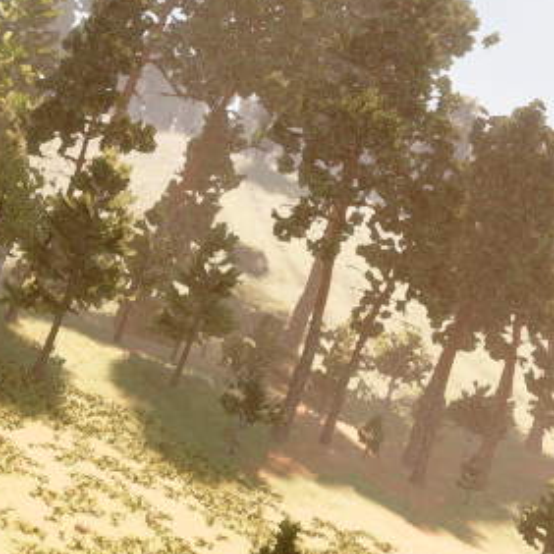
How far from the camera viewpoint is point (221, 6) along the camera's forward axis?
57206 mm

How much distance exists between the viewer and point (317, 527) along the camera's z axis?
35.3 meters

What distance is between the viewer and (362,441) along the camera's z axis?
52.8m

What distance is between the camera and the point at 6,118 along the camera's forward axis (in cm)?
4783

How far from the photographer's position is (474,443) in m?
70.5

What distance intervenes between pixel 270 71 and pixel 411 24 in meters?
15.9

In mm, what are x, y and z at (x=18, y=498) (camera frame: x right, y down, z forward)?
(-9642, 7955, 23632)

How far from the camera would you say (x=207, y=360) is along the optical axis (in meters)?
61.4

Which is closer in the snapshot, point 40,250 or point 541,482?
point 40,250

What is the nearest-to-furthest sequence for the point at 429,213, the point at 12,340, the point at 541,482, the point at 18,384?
the point at 18,384 → the point at 12,340 → the point at 429,213 → the point at 541,482

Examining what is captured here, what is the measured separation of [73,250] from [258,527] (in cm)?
1721

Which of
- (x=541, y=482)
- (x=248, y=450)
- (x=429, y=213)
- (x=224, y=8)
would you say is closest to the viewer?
(x=248, y=450)

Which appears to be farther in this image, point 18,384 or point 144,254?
point 144,254

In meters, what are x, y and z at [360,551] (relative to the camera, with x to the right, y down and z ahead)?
(3.42, 12.45, 33.99)

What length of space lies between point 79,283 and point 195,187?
3102 centimetres

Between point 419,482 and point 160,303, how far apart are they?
26147 millimetres

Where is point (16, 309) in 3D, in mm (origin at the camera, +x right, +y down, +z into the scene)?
(-17464, 2110, 40637)

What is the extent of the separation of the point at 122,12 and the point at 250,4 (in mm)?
16936

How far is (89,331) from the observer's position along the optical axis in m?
49.9

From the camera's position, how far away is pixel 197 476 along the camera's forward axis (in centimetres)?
3559

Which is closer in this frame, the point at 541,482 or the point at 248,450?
the point at 248,450

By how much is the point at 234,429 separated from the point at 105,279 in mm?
14578

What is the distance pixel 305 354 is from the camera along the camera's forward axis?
45889mm
